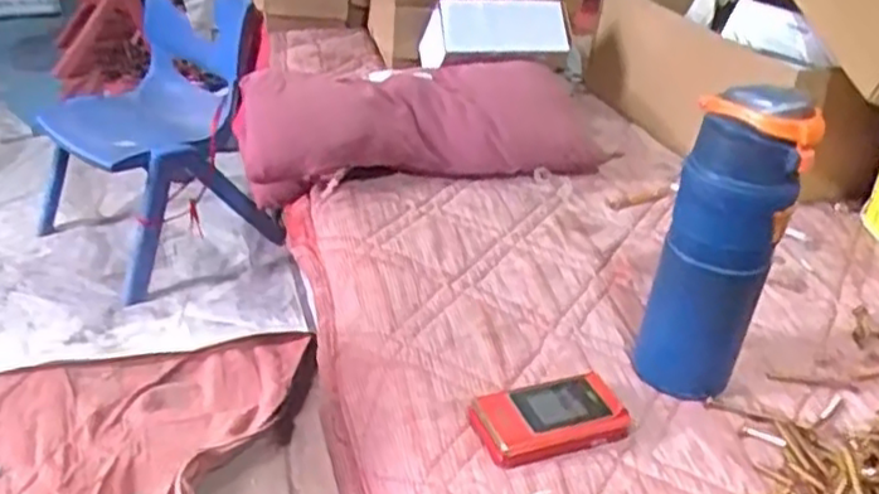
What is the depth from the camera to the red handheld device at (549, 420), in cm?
55.4
